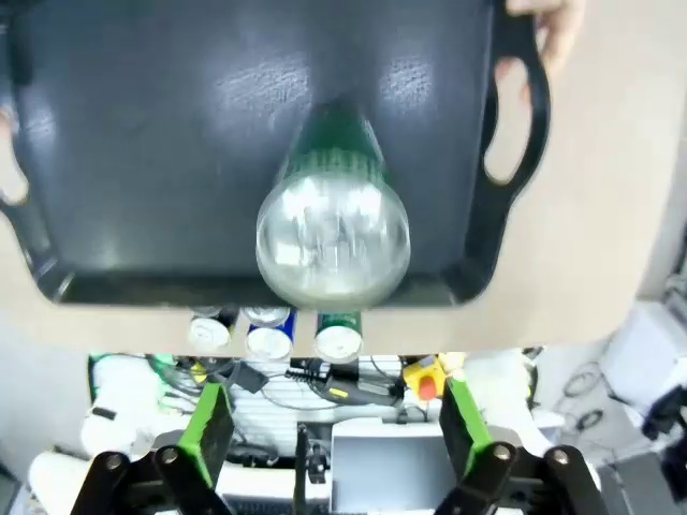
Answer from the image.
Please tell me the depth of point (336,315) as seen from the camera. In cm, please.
41.1
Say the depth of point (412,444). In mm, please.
881
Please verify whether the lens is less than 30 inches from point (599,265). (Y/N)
Y
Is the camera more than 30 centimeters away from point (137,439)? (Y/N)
Y
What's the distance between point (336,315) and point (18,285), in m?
0.605
